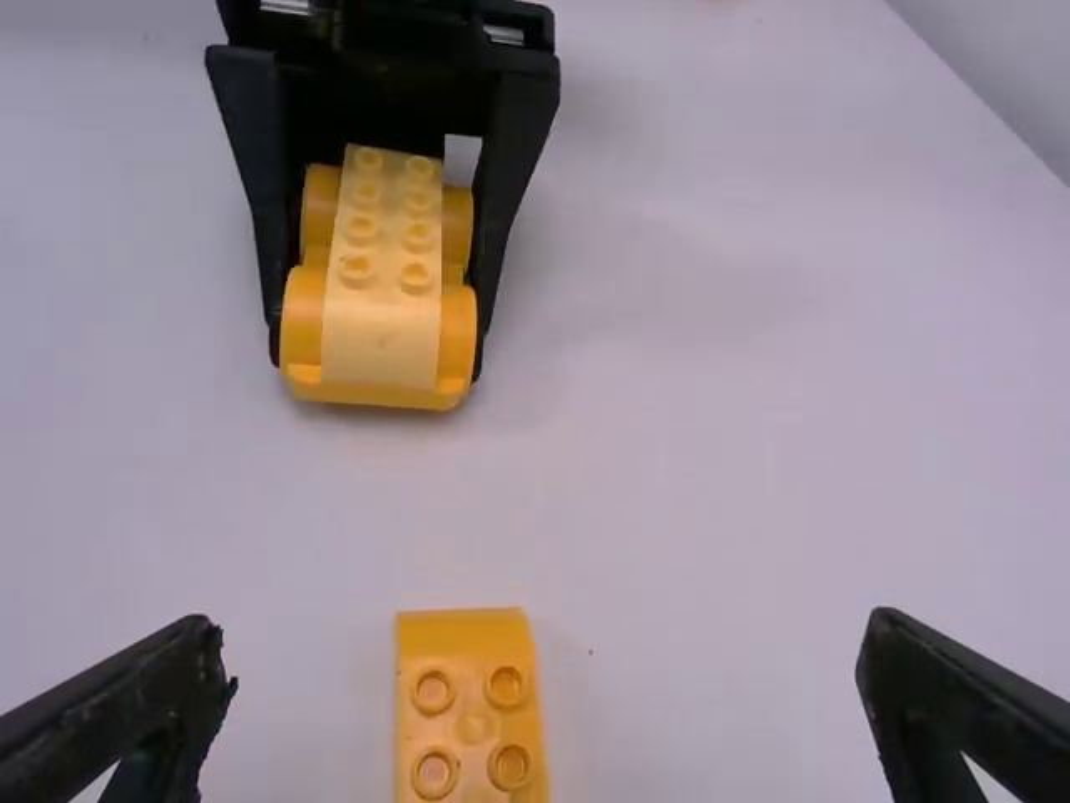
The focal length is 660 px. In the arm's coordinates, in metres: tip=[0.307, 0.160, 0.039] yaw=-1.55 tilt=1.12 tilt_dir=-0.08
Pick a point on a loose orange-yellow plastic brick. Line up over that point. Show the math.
Loose orange-yellow plastic brick: pixel (470, 703)
Going straight down, the gripper lands at: (488, 734)
Gap right in the picture ≈ -0.005 m
Gap up in the picture ≈ 0.006 m
Picture right, in the arm's axes = (cos(yaw), sin(yaw)) = (cos(-1.55), sin(-1.55)) = (0.021, -1.000)
Picture up, in the arm's axes = (-sin(yaw), cos(yaw)) = (1.000, 0.021)
Move = gap right * picture right + gap up * picture up = -0.005 * (0.021, -1.000) + 0.006 * (1.000, 0.021) = (0.006, 0.005) m
New position = tip + move = (0.307, 0.160) + (0.006, 0.005) = (0.313, 0.165) m
Length of the move = sqrt(0.006^2 + 0.005^2) = 0.008 m
Already lined up (within 0.02 m)? 0.008 < 0.02, so yes
